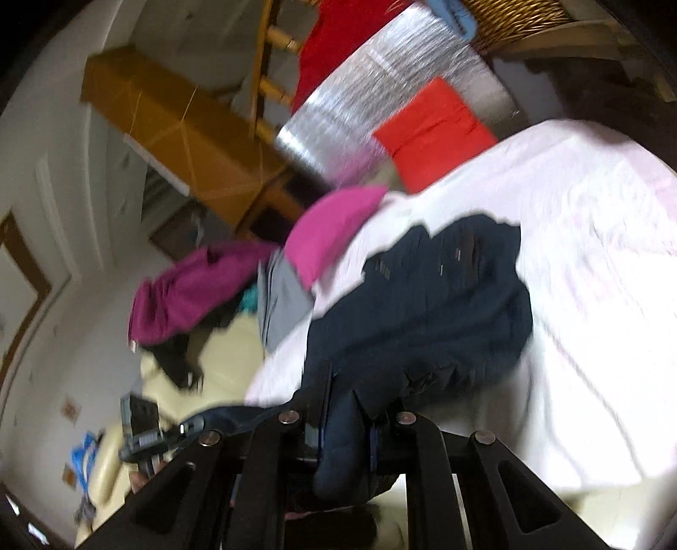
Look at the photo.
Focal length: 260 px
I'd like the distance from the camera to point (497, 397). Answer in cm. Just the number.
21.4
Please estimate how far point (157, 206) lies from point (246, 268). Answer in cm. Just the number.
450.9
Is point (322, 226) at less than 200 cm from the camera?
Yes.
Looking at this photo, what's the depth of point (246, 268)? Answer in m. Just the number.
1.017
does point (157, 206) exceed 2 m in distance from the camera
Yes.
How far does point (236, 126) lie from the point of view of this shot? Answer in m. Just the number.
1.087
